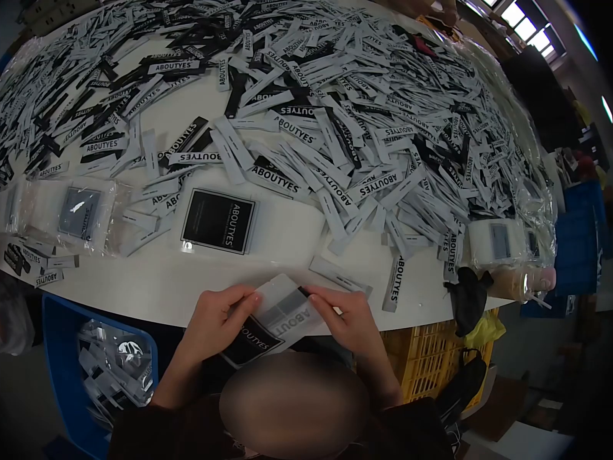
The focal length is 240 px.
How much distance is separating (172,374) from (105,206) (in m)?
0.28

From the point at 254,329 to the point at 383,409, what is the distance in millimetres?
263

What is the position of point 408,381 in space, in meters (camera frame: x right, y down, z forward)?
(0.273, 0.381, 0.467)

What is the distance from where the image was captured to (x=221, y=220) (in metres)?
0.35

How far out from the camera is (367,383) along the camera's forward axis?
0.931ft

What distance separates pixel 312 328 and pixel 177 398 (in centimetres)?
21.9

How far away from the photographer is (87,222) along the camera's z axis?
0.26 metres

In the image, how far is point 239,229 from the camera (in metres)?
0.36

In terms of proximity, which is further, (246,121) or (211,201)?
(246,121)

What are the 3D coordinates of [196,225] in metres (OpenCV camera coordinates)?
(-0.168, -0.007, 0.333)

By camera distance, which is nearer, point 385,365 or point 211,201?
point 385,365

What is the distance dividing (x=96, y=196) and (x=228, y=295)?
0.29 meters

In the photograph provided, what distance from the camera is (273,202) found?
14.61 inches

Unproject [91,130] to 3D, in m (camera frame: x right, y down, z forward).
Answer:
(-0.461, -0.224, 0.314)

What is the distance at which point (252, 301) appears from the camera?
0.870 ft

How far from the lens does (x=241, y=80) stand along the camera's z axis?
405 mm

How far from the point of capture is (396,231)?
1.339 feet

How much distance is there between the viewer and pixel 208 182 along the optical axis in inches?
13.54

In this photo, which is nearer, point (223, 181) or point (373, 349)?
point (373, 349)

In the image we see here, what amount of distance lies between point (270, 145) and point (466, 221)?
0.46m

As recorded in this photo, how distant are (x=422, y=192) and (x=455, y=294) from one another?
23.6 centimetres
